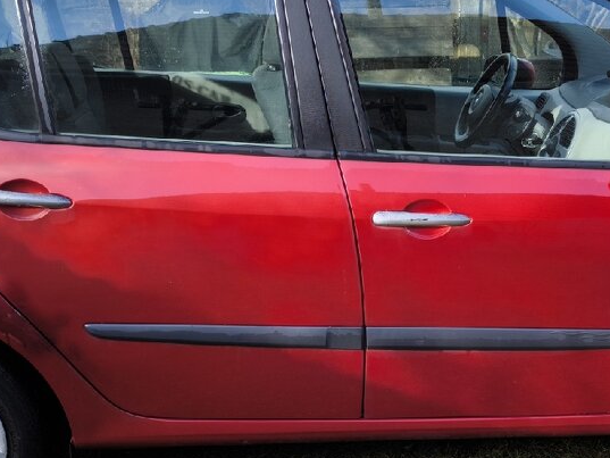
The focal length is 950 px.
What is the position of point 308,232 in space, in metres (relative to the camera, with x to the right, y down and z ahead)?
(0.01, 0.01, 2.61)

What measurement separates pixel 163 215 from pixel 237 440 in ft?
2.44

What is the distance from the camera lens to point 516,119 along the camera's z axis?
288 cm

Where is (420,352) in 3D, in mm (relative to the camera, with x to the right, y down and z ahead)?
(337, 359, 2713)

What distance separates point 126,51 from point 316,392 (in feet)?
3.61

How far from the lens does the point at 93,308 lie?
269 centimetres

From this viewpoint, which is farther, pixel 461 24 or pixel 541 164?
pixel 461 24

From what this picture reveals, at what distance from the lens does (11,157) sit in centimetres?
262

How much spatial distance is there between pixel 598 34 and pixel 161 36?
4.12 feet

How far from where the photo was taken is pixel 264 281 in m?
2.66

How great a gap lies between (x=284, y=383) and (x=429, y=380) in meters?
0.43

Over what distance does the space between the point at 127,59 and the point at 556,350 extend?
1472mm

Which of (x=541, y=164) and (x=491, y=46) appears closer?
(x=541, y=164)

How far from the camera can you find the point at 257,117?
2689mm

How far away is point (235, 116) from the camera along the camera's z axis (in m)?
2.69

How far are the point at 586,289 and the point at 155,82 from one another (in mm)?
1355

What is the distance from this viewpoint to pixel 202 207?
8.53ft

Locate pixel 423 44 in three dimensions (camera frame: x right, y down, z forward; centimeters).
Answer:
(38, -58, 303)

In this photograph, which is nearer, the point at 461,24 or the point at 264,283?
the point at 264,283

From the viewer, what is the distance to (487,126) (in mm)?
2826

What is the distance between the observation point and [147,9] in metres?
2.75
